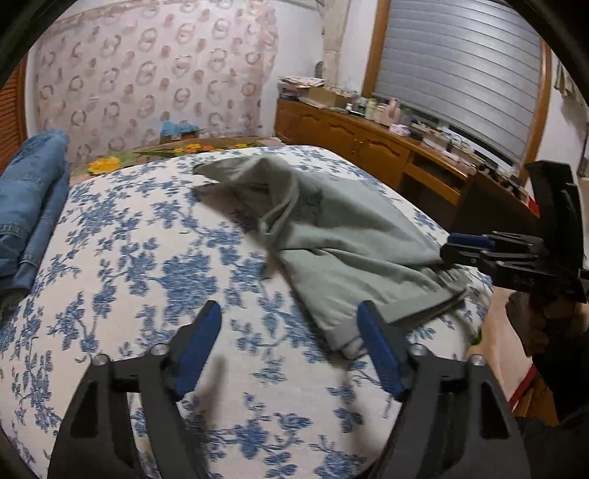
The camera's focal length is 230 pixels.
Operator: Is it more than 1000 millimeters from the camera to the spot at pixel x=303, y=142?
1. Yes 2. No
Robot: 1. Yes
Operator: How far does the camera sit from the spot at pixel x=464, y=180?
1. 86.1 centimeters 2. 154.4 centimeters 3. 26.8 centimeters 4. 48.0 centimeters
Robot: 1. 86.1 centimeters
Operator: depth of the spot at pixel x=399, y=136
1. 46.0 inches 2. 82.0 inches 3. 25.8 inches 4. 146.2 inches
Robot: 1. 46.0 inches
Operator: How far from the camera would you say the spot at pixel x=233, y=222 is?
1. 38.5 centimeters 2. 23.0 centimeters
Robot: 2. 23.0 centimeters
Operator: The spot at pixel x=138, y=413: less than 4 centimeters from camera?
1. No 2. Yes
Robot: 1. No
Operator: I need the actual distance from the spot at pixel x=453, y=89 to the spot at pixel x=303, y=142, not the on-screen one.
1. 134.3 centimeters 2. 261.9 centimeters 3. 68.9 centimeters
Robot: 1. 134.3 centimeters
